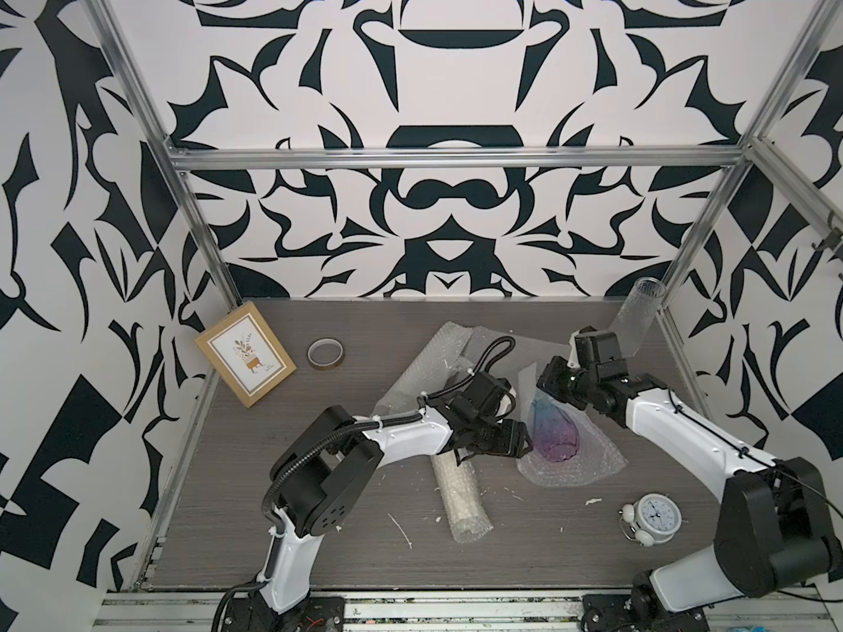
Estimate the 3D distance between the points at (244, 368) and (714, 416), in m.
1.090
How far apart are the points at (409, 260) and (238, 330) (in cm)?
45.1
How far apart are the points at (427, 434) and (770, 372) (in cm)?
71.5
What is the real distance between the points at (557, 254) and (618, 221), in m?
0.161
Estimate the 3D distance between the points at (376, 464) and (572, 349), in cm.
73.6
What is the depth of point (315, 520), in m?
0.497
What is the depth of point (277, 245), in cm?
113.0
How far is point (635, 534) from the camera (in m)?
0.825
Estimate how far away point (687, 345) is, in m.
1.181
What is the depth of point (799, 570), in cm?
44.6
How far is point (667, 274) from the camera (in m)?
1.205
